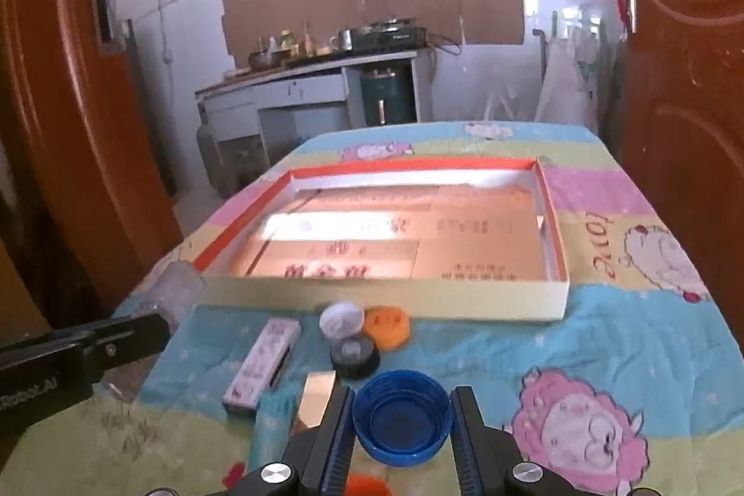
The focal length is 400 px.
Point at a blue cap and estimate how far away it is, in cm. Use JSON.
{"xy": [400, 410], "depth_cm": 11.9}
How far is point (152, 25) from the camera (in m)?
1.894
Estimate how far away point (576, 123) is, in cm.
131.2
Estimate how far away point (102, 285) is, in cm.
31.9
